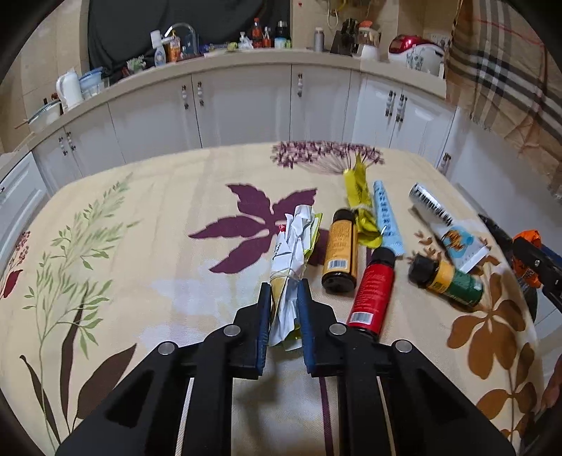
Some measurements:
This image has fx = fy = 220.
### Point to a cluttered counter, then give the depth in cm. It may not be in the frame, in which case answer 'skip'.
x=246, y=58, 64.8cm

